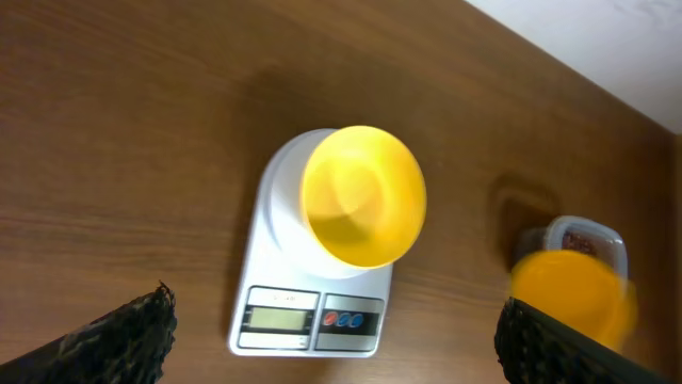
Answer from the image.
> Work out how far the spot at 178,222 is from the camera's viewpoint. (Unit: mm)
Depth: 300 mm.
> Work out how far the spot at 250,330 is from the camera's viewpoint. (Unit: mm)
Depth: 302 mm.
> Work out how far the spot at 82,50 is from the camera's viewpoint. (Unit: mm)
Depth: 280 mm.
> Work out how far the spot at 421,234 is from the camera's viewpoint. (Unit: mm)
Depth: 419 mm.
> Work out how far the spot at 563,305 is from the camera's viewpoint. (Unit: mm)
Depth: 245 mm.
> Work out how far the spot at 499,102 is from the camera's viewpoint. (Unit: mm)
Depth: 510 mm.
